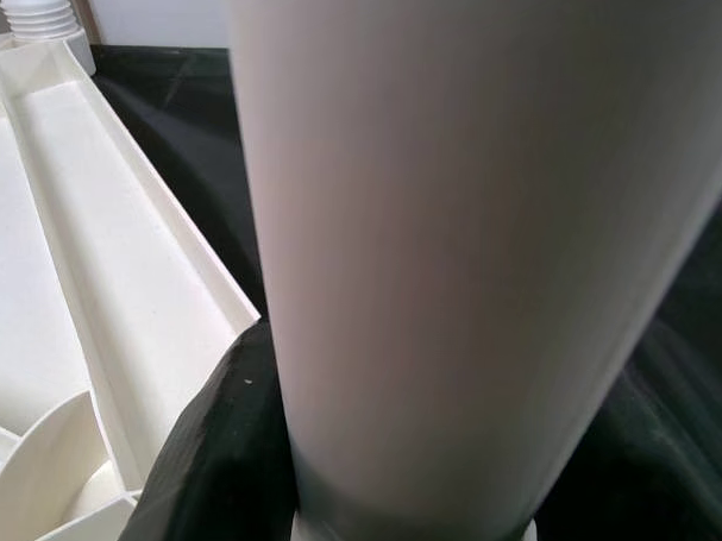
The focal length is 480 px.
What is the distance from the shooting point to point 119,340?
17.6 cm

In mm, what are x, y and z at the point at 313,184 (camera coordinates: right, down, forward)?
(-5, -9, 49)

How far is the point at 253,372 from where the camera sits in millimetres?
63

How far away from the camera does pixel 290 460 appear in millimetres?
62

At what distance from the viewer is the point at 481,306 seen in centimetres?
5.0

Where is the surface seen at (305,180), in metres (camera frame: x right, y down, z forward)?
(-0.006, -0.009, 0.049)

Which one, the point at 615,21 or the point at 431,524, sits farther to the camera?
the point at 431,524

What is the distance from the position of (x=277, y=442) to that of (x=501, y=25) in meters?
0.05

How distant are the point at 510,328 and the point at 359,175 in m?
0.02

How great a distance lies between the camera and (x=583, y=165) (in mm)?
43

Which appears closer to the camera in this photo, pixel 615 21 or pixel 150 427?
pixel 615 21

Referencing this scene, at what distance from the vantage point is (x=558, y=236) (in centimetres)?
4.6

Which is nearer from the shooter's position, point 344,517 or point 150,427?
point 344,517

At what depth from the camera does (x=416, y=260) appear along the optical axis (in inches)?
1.92

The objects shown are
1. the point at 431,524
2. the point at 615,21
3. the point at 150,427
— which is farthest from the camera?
the point at 150,427

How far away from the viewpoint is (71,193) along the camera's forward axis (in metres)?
0.26

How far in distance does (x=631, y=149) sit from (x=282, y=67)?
0.106 feet

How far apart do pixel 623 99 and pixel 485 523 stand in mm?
48

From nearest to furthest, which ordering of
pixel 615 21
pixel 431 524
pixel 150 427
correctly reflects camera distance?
pixel 615 21 → pixel 431 524 → pixel 150 427

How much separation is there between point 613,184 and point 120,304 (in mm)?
191

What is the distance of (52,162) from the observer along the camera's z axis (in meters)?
0.28

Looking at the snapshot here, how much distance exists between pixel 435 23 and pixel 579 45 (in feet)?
0.04

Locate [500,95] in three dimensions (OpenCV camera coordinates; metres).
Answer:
(0.012, -0.015, 0.040)
